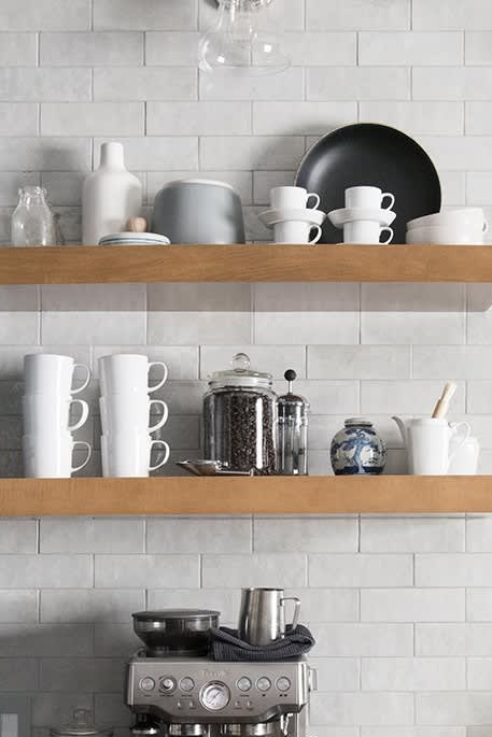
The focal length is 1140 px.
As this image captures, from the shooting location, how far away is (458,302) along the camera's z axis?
2372mm

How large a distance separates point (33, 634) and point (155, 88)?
118cm

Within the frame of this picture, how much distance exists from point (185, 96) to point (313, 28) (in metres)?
0.31

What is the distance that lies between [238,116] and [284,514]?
2.80 feet

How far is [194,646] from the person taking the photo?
2129 millimetres

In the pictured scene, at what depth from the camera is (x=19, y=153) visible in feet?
8.21

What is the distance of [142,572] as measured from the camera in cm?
237

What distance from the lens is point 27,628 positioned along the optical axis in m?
2.36

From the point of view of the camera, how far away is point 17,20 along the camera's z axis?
254cm

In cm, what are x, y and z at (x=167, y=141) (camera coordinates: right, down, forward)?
(-16, -47, 250)

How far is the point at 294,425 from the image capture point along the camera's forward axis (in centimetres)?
229

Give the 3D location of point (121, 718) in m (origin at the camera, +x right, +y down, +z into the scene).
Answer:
(-0.26, 0.73, 2.32)

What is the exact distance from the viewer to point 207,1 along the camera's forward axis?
2545mm

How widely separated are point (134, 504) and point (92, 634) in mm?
374

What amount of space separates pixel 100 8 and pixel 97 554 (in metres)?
1.15

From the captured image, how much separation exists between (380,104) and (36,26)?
2.45ft

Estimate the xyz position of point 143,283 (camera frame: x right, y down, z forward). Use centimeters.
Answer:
(-20, -16, 227)

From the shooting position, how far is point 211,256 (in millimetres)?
2218
